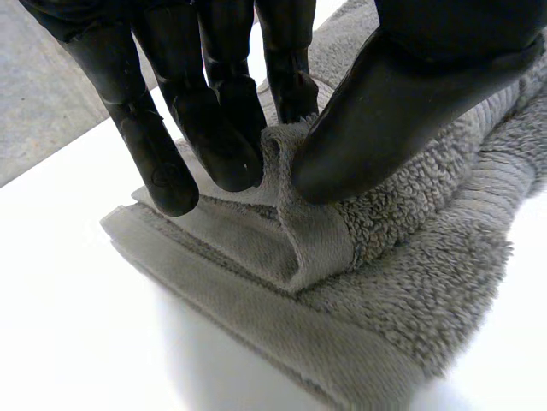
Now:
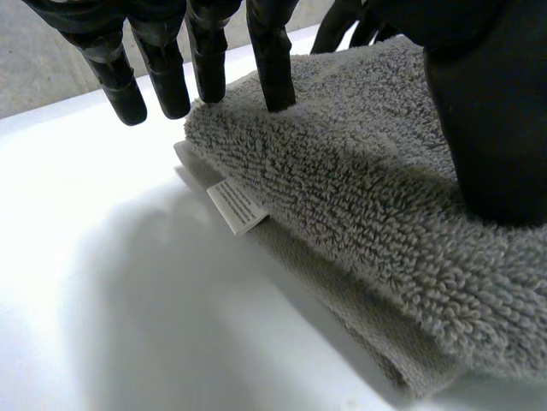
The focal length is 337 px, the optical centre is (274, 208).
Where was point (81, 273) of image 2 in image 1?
[175, 299]
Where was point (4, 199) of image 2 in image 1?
[69, 245]
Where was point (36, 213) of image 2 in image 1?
[105, 251]
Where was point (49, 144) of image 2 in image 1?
[89, 180]
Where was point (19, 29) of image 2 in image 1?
[25, 75]
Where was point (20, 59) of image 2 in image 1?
[34, 104]
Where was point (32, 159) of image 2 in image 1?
[79, 199]
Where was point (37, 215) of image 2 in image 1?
[107, 252]
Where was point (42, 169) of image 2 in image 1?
[92, 206]
